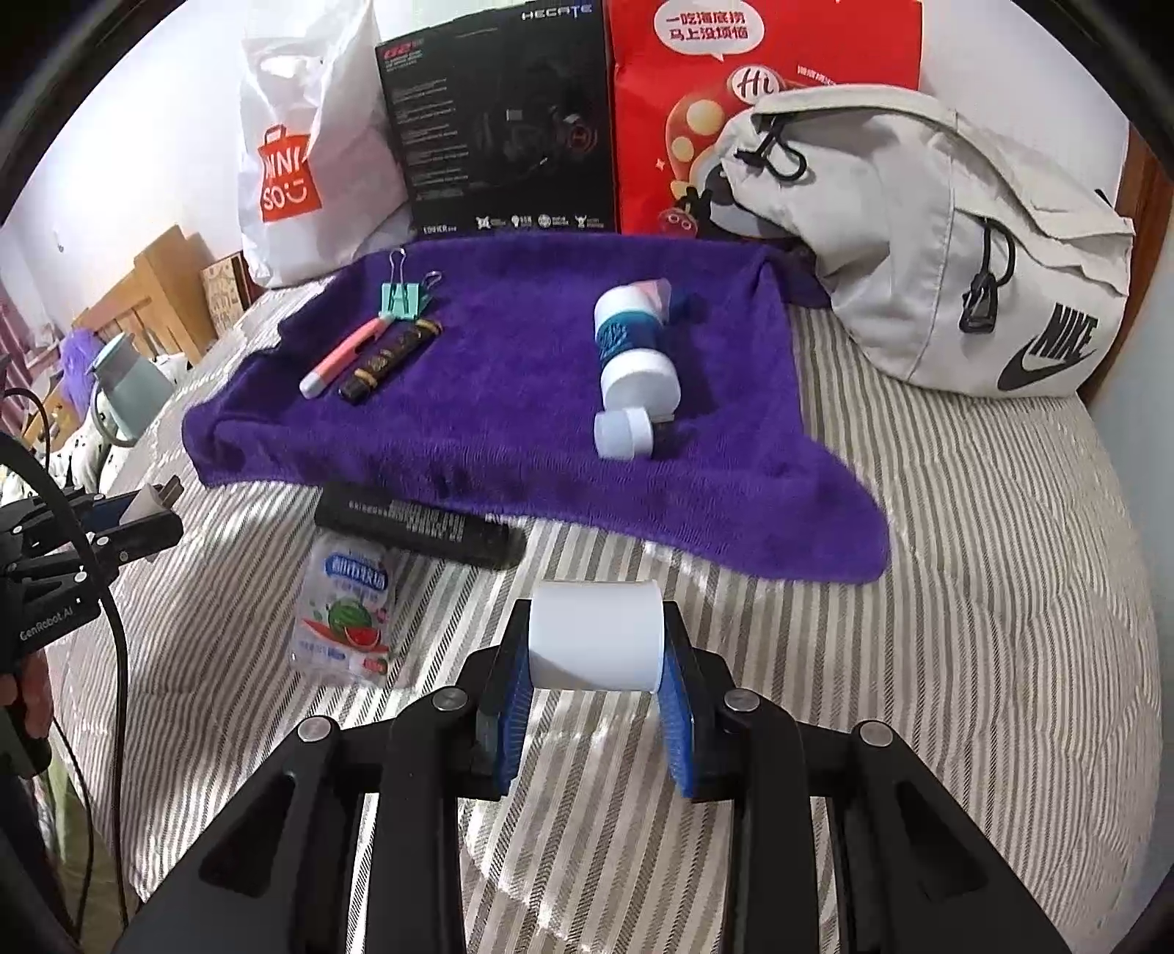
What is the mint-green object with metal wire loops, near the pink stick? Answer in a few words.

A binder clip

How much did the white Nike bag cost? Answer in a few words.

Can't tell from the photo

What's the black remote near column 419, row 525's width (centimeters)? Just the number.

2.0

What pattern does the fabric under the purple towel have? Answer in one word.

Striped

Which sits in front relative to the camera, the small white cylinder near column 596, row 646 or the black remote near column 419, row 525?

small white cylinder

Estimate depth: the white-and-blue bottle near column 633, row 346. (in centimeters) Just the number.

19.7

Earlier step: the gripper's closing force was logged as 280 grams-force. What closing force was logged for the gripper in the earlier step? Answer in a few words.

280 grams-force

